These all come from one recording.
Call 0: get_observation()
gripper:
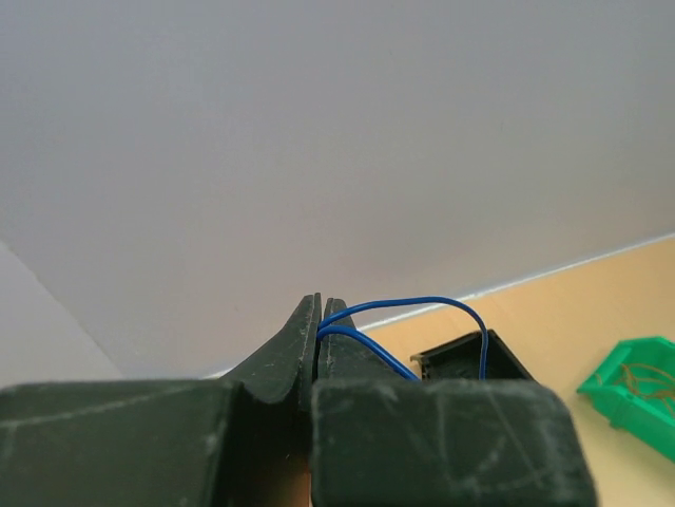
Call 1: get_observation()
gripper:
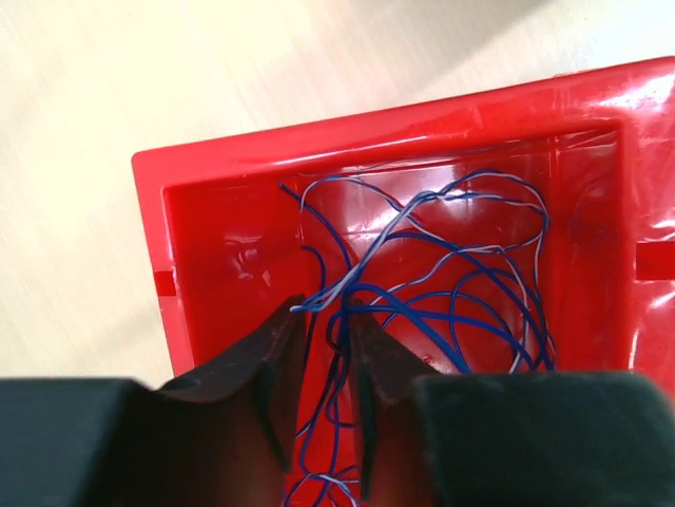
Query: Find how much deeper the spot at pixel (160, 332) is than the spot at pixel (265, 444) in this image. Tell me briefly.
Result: Around 0.142 m, I think.
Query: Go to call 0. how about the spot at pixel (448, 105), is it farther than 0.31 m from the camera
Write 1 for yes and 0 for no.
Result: 1
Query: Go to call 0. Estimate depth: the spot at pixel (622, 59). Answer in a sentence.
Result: I'd say 0.553 m.
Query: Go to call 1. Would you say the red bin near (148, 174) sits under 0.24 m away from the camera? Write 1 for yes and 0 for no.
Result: 1
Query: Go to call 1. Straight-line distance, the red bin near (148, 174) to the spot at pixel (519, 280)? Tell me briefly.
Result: About 0.128 m apart.
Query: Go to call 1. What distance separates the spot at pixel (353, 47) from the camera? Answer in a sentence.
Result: That's 0.158 m.
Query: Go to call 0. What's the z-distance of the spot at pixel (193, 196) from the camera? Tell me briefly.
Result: 0.515 m or so.
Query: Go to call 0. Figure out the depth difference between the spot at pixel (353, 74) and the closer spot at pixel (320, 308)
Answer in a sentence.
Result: My estimate is 0.344 m.
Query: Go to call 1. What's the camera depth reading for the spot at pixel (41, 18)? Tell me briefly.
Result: Looks like 0.203 m.
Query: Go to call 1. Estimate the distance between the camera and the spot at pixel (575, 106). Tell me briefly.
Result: Roughly 0.073 m.
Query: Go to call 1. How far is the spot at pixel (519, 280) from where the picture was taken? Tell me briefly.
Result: Around 0.152 m.
